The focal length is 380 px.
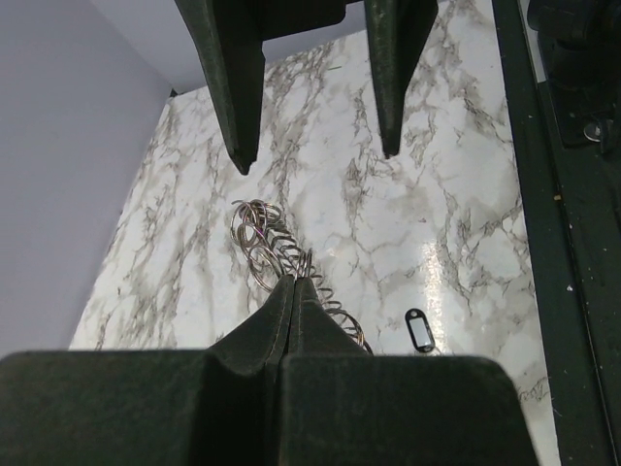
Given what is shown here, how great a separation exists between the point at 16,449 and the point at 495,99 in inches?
22.37

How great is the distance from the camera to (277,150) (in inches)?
25.16

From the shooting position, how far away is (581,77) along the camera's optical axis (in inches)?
16.59

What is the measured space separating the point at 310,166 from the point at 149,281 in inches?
12.89

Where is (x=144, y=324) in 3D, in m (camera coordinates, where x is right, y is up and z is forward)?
(-0.264, -0.136, 0.591)

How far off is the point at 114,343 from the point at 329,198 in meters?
0.412

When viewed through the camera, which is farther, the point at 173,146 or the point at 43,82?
the point at 173,146

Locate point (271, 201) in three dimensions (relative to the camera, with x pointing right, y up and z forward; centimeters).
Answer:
(-6.5, 5.6, 59.1)

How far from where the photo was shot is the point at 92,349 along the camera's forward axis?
619 millimetres

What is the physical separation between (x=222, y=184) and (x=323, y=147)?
194 millimetres

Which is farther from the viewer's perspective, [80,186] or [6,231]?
[80,186]

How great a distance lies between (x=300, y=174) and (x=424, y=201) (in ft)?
0.670

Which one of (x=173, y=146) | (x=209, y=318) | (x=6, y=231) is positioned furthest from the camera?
(x=173, y=146)

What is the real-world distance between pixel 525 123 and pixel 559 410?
0.326 meters

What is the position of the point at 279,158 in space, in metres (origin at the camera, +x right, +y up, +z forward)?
(-0.055, 0.130, 0.627)

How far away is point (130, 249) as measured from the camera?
697 millimetres

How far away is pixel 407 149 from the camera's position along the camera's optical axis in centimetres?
51.9

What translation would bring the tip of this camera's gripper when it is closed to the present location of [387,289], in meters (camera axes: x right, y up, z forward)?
(0.093, -0.042, 0.291)

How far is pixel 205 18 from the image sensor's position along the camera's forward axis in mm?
117

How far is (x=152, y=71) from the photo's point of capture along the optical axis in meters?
0.885

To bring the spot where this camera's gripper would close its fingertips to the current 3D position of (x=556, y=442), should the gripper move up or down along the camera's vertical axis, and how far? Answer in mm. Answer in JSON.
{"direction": "down", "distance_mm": 151}

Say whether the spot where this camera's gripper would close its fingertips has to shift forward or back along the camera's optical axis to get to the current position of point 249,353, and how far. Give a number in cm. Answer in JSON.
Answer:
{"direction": "back", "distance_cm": 7.3}

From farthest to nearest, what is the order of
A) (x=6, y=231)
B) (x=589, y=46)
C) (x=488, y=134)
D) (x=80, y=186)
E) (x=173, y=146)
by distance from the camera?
(x=173, y=146) > (x=80, y=186) > (x=6, y=231) > (x=488, y=134) > (x=589, y=46)

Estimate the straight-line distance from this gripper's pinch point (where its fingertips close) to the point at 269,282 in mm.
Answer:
378

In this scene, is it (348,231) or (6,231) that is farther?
(6,231)

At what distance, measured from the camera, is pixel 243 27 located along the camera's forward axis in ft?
0.458

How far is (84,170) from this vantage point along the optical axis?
71.4 centimetres
